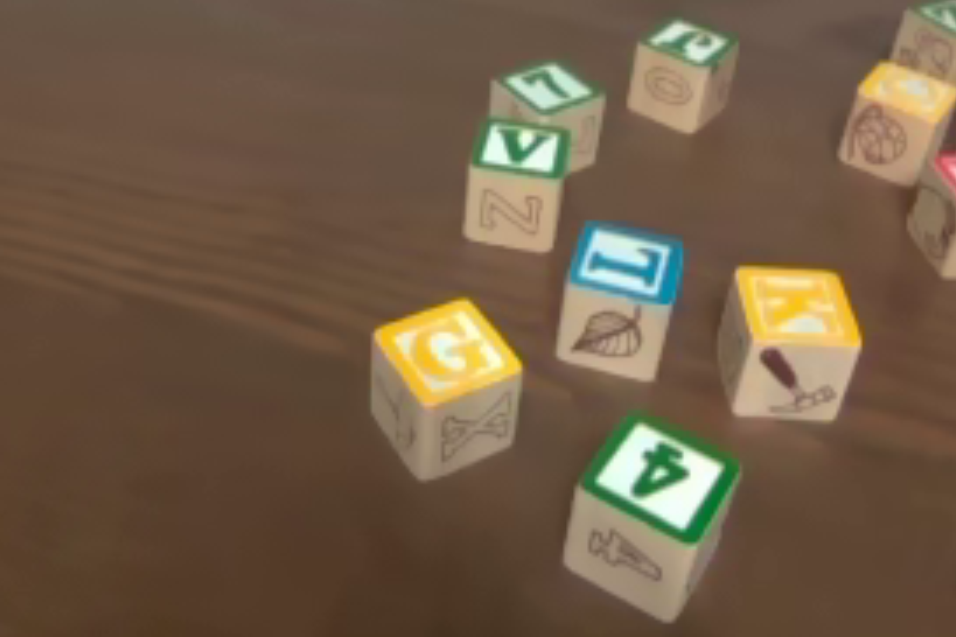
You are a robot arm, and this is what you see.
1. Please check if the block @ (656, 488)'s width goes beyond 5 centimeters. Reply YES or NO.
NO
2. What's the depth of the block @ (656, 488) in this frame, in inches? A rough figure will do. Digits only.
10
